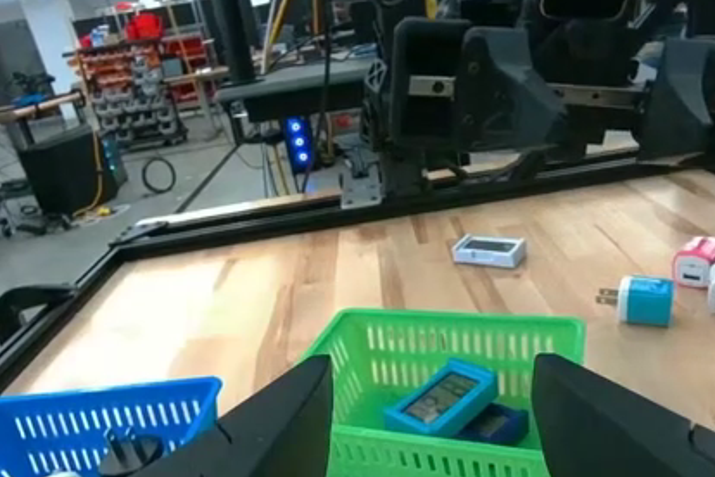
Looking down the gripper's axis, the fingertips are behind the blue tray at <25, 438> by 0.18 metres.
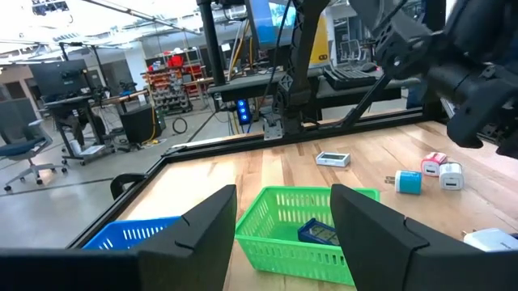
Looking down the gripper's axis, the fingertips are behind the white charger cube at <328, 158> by 0.40 metres.
